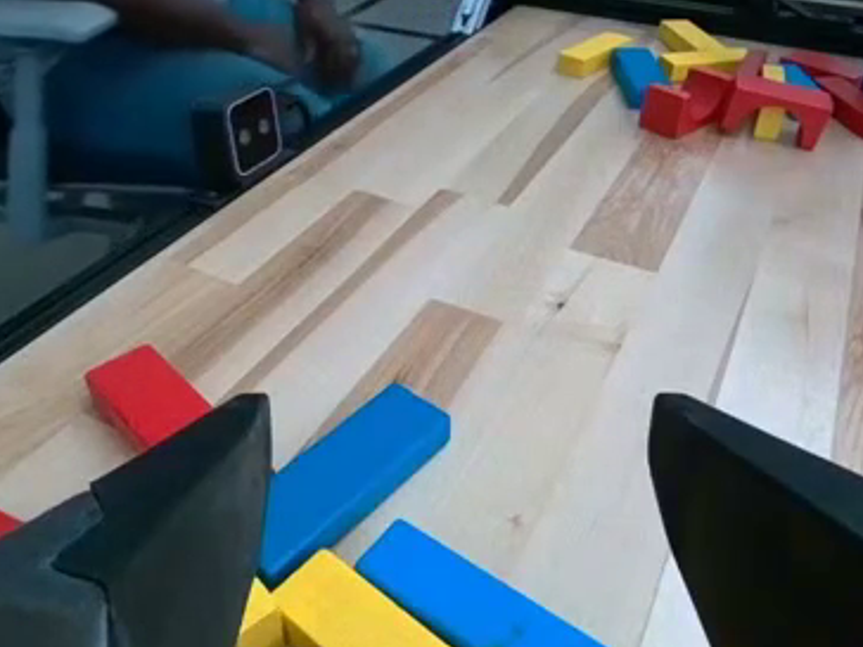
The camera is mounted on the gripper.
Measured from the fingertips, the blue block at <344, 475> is 16 cm away.
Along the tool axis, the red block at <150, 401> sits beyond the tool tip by 16 cm.
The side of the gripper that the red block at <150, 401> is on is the left.
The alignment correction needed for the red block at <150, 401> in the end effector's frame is 10 cm left and 8 cm down.
